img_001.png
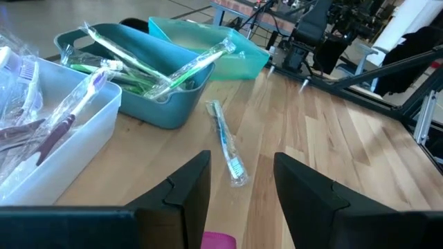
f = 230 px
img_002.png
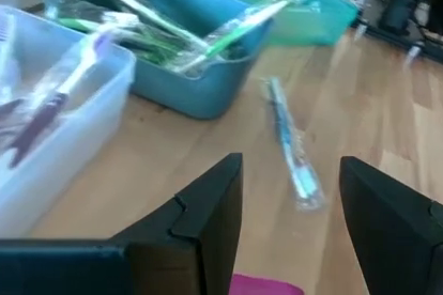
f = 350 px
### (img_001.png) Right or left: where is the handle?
left

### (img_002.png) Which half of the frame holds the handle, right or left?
left

